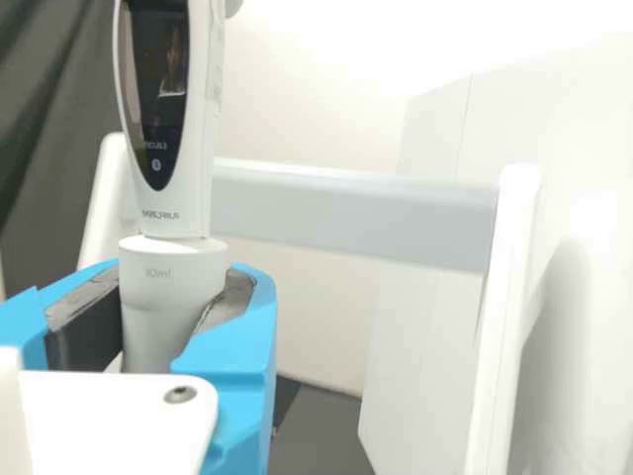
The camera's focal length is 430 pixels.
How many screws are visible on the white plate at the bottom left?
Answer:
One screw.
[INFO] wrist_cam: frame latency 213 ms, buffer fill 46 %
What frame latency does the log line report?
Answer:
213 ms
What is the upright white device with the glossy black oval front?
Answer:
It looks like an electronic pipette.
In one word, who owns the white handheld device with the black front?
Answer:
I can't tell who owns it from the photo.
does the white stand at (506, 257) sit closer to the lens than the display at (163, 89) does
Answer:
no
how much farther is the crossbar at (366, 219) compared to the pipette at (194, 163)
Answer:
16.0 centimeters
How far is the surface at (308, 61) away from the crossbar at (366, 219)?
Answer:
90.8 centimeters
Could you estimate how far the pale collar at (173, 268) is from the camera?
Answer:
10.3 centimeters
